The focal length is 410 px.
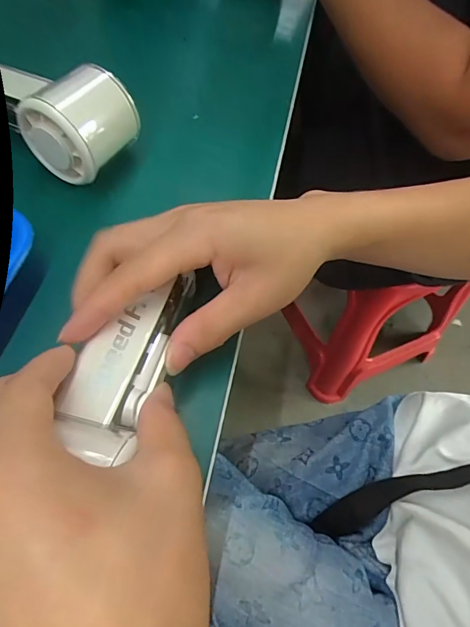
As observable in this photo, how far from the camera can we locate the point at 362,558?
1.070 ft

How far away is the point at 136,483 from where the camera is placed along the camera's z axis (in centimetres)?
13.2

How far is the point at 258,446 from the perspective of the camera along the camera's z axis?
397 millimetres

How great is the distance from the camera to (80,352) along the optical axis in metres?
0.20

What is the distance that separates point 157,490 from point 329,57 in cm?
50.9

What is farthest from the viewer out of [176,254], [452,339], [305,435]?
[452,339]

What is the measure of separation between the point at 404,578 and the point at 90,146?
0.36 metres

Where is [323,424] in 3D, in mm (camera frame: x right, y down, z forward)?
(89, 111, 413)

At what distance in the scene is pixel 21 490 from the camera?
113 millimetres

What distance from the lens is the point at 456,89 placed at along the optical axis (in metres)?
0.34

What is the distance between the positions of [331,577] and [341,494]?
67mm

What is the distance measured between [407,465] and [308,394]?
682mm

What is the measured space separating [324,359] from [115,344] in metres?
0.76

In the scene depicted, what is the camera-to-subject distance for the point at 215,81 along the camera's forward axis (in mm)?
510

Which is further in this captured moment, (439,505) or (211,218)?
(439,505)

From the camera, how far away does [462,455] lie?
32.3 cm

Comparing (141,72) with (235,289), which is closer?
(235,289)

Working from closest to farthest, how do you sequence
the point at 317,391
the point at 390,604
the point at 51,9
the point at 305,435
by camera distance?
the point at 390,604 < the point at 305,435 < the point at 51,9 < the point at 317,391

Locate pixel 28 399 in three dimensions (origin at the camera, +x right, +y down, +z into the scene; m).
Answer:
(-0.069, 0.029, 0.139)

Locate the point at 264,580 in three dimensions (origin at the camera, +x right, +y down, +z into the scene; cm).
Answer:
(2.0, 18.3, 28.3)

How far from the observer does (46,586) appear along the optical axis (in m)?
0.11

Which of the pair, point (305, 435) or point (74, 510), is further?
point (305, 435)

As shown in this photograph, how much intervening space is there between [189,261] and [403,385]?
101.4 cm
